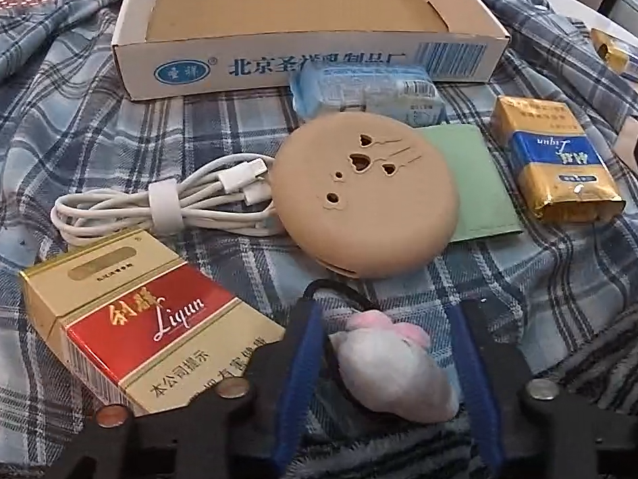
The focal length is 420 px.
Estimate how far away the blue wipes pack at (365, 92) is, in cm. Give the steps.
Actual span: about 8.0 cm
Endpoints: (290, 89), (440, 96)
Span in pixels = sqrt((440 - 290)^2 + (96 - 89)^2) = 150 px
Distance from the camera = focal length * actual span / span in pixels = 420 * 8.0 / 150 = 22.4 cm
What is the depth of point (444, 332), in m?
0.163
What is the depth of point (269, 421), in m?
0.068
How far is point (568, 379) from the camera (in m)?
0.144
